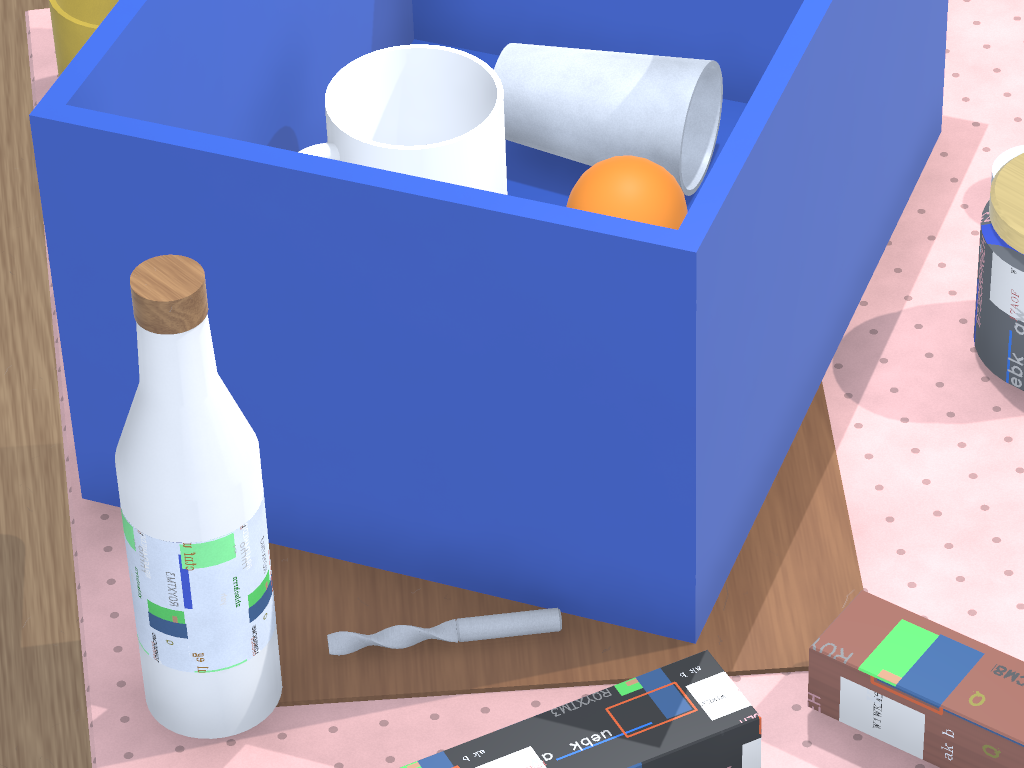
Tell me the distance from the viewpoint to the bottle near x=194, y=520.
1.56 m
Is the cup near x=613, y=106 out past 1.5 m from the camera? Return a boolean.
True
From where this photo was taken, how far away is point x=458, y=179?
1.82 m
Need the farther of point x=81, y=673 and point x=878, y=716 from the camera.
Point x=81, y=673
